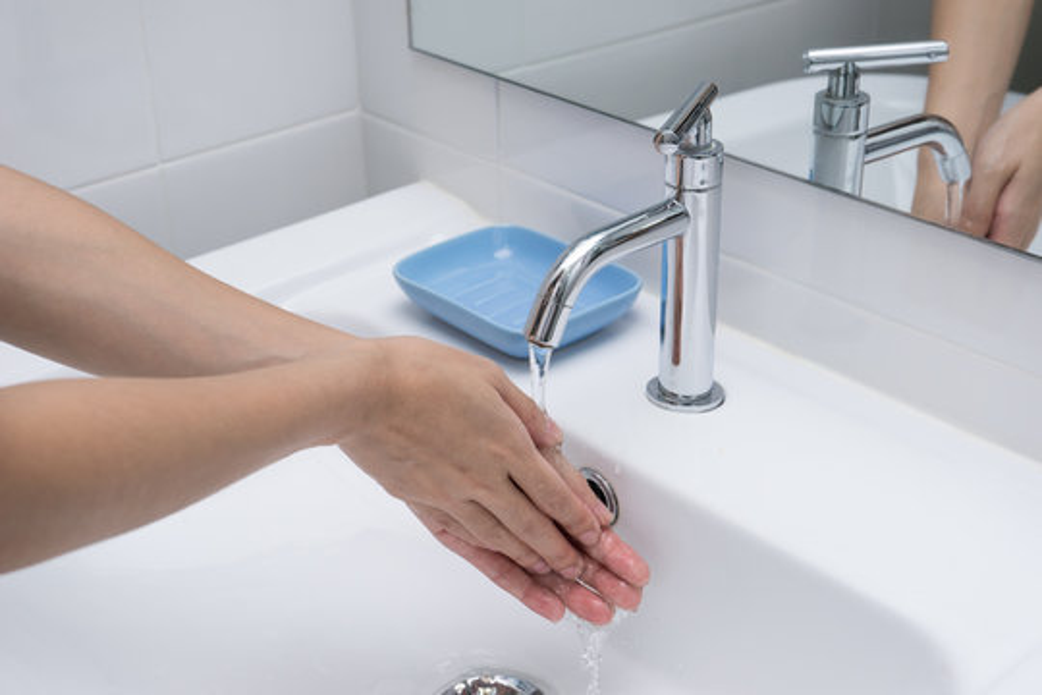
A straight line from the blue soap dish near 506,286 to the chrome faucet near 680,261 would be 6.6 inches long.
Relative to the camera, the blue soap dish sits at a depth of 41.1 inches.
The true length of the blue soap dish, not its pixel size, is 5.4 inches.
